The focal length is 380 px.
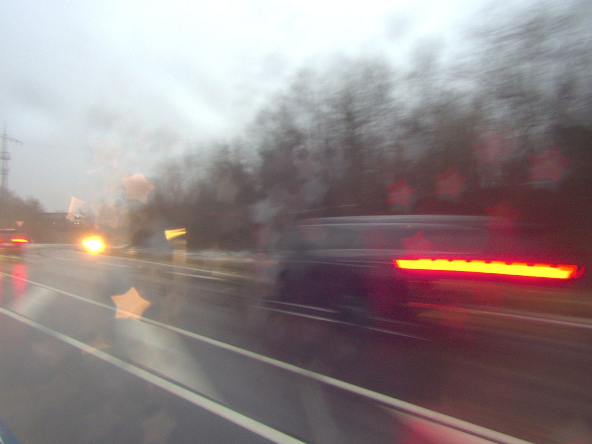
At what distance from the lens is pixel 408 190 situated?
15180 mm

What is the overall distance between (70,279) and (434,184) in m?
12.6

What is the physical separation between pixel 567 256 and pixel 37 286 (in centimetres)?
1173

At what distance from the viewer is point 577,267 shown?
353cm

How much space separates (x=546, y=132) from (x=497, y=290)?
9908 millimetres

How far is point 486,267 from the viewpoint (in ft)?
13.0

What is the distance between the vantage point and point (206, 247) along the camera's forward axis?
2422cm

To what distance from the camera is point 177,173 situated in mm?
27338

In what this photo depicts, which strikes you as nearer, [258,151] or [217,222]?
[217,222]

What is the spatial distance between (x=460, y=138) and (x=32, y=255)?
2079 centimetres

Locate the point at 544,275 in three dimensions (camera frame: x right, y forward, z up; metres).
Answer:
(2.39, 3.73, -0.50)

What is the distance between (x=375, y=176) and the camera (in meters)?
16.7

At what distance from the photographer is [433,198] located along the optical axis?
1397 cm

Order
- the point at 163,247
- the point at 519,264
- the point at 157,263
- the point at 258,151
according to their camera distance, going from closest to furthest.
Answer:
the point at 519,264, the point at 157,263, the point at 163,247, the point at 258,151

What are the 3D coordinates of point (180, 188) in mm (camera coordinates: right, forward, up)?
(-8449, 27890, 2423)

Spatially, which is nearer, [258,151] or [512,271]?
[512,271]

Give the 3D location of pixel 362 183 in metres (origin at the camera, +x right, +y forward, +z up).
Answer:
(3.13, 18.13, 1.78)

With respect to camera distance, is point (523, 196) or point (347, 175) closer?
point (523, 196)

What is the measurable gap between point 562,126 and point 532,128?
3.44 feet

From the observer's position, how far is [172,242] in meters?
28.8

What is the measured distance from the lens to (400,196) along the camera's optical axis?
15.9 metres

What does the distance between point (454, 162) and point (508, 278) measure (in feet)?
35.4

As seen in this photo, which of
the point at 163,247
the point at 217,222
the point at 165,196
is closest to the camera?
the point at 217,222
